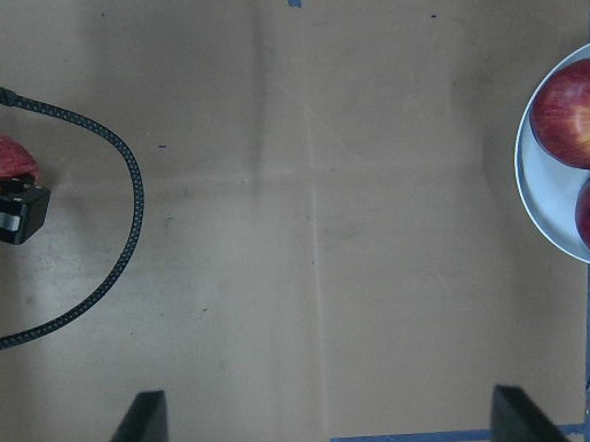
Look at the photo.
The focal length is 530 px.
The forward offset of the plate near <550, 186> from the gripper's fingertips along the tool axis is 27 centimetres.
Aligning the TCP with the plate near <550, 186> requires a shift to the right.
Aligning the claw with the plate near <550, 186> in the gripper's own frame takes 20 centimetres right and 5 centimetres up.
